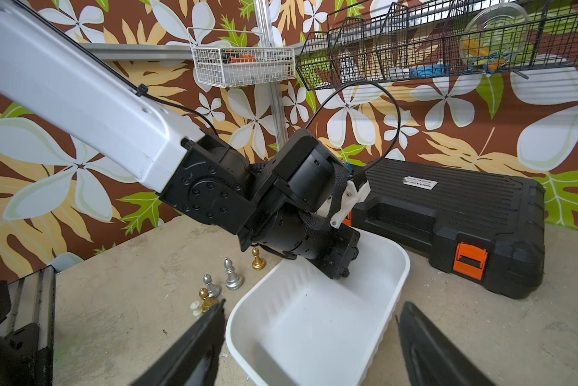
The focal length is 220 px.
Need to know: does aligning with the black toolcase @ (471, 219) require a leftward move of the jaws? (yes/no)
No.
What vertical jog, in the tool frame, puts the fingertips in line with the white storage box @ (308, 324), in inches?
down by 8
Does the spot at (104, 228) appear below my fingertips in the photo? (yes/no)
No.
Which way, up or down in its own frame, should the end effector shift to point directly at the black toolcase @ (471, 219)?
down
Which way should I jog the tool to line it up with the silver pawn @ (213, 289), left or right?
left
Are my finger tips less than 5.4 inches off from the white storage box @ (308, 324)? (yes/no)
No.
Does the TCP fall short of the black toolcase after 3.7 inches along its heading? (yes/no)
Yes.
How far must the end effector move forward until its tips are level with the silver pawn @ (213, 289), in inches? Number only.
8
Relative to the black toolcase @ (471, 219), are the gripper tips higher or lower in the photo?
Lower.
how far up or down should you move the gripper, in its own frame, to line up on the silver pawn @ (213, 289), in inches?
down by 9
